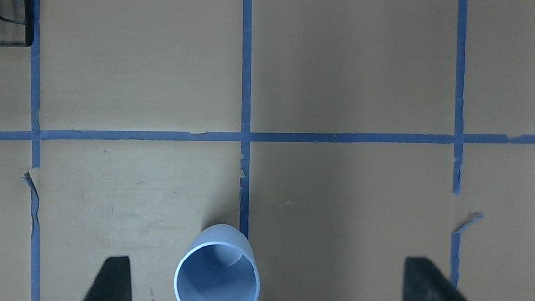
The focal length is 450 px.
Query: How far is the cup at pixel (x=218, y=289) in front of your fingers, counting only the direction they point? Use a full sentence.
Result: Looking down the gripper's axis, the fingertips are behind the cup at pixel (x=218, y=289) by 11.4 in.
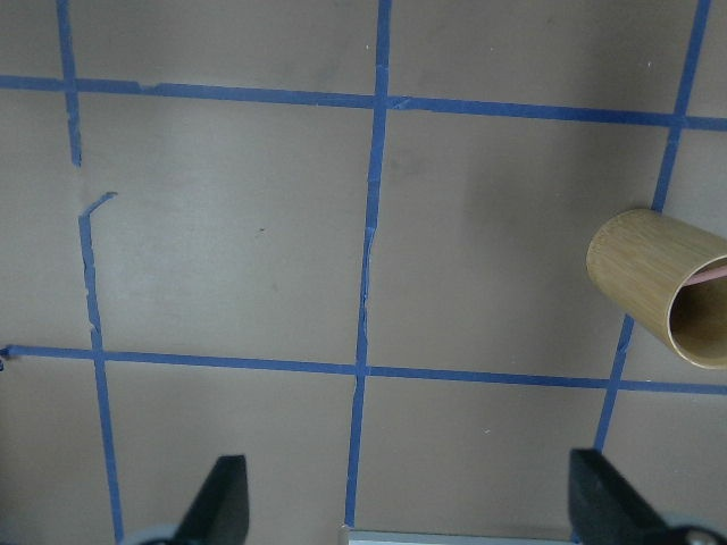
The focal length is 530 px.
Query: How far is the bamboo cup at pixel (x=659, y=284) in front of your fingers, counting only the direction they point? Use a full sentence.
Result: Looking down the gripper's axis, the fingertips are behind the bamboo cup at pixel (x=659, y=284) by 7.5 in.
